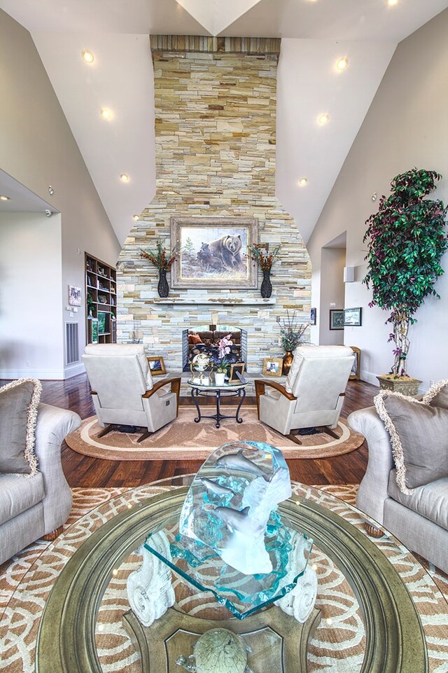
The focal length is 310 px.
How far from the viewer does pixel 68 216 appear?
20.8ft

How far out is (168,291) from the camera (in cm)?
529

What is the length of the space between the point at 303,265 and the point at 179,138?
300 cm

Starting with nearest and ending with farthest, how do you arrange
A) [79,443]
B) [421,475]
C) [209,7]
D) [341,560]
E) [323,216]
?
1. [341,560]
2. [421,475]
3. [79,443]
4. [209,7]
5. [323,216]

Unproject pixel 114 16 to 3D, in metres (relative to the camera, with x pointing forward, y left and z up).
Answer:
(4.40, 1.54, 4.51)

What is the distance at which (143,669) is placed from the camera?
802 millimetres

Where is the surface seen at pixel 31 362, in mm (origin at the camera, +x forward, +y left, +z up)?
(6062, 3733, -503)

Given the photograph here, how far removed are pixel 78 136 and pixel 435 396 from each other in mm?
7721

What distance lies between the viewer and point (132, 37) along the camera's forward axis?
4855mm

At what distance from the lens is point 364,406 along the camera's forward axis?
4234 mm

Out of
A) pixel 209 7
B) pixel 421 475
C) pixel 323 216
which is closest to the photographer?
pixel 421 475

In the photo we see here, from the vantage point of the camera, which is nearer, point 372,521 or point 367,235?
point 372,521

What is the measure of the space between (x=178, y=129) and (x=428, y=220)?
13.5 feet

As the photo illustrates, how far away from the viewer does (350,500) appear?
2.03 m

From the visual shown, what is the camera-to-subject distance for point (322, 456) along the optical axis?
2744 mm

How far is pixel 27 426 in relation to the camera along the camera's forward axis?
158cm

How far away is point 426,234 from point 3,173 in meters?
5.76

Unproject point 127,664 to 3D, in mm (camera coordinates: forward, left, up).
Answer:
(781, 241, -820)

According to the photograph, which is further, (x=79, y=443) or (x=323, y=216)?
(x=323, y=216)

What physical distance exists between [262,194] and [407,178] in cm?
221

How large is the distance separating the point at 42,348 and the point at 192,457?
4734mm

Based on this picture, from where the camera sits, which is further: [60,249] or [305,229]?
[305,229]

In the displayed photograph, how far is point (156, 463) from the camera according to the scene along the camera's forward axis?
102 inches
